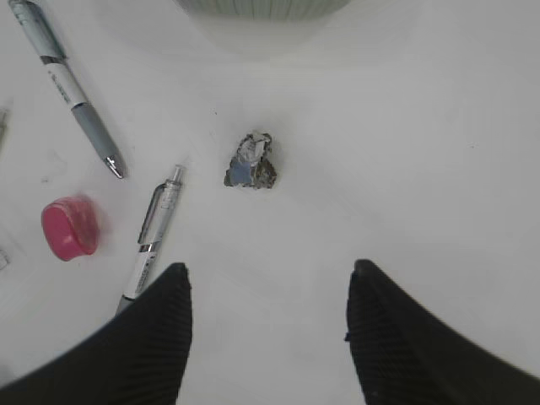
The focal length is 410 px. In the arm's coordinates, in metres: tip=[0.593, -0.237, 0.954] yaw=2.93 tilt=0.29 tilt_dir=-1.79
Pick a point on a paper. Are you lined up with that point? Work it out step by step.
Paper: at (251, 163)
Spot straight below the gripper: (261, 190)
Gap right in the picture ≈ -0.007 m
Gap up in the picture ≈ 0.022 m
Picture right, in the arm's axes = (cos(yaw), sin(yaw)) = (cos(2.93), sin(2.93)) = (-0.978, 0.210)
Picture up, in the arm's axes = (-sin(yaw), cos(yaw)) = (-0.210, -0.978)
Move = gap right * picture right + gap up * picture up = -0.007 * (-0.978, 0.210) + 0.022 * (-0.210, -0.978) = (0.002, -0.023) m
Target = tip + move = (0.593, -0.237) + (0.002, -0.023) = (0.595, -0.260) m
Distance to move = sqrt(0.002^2 + (-0.023)^2) = 0.023 m
Lined up (within 0.02 m)? 0.023 >= 0.02, so no
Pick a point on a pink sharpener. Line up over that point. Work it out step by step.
Pink sharpener: at (70, 229)
Spot straight below the gripper: (261, 190)
Gap right in the picture ≈ -0.118 m
Gap up in the picture ≈ -0.019 m
Picture right, in the arm's axes = (cos(yaw), sin(yaw)) = (cos(2.93), sin(2.93)) = (-0.978, 0.210)
Picture up, in the arm's axes = (-sin(yaw), cos(yaw)) = (-0.210, -0.978)
Move = gap right * picture right + gap up * picture up = -0.118 * (-0.978, 0.210) + (-0.019) * (-0.210, -0.978) = (0.119, -0.006) m
Target = tip + move = (0.593, -0.237) + (0.119, -0.006) = (0.712, -0.243) m
Distance to move = sqrt(0.119^2 + (-0.006)^2) = 0.119 m
Lined up before the move (within 0.02 m)? 0.119 >= 0.02, so no
